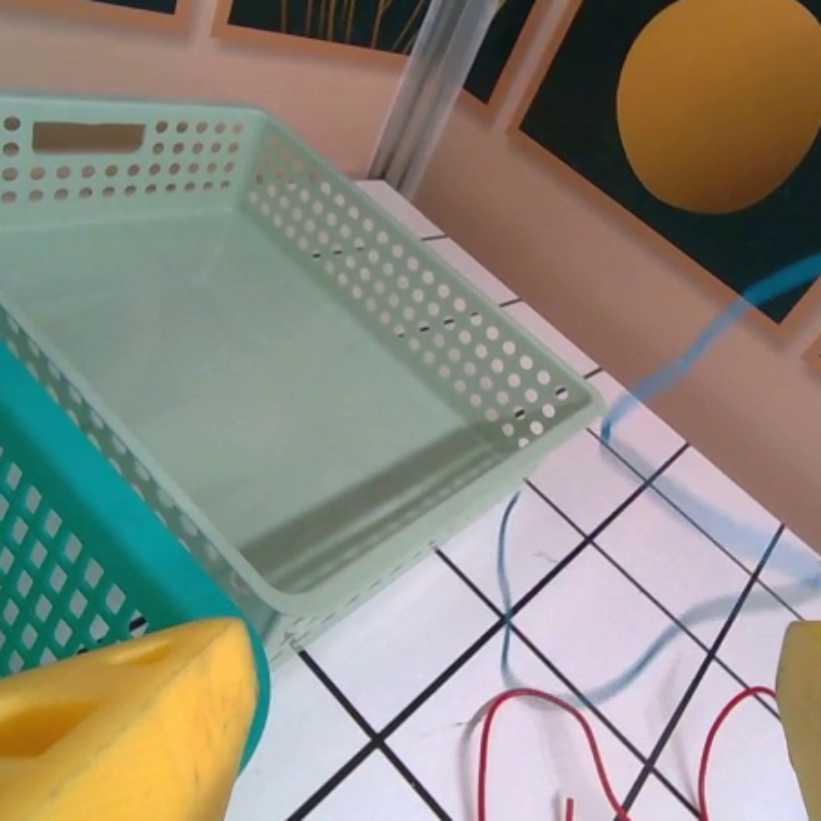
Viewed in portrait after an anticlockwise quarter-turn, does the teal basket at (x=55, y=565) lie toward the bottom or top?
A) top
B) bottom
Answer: B)
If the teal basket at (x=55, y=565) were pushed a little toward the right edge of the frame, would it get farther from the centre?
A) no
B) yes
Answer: A)
